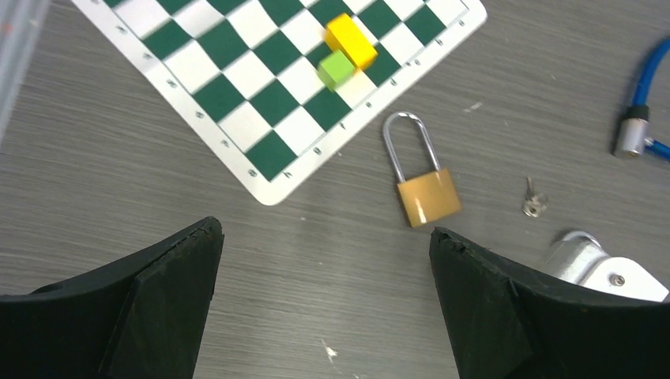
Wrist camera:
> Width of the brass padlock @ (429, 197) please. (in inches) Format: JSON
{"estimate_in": 1.8}
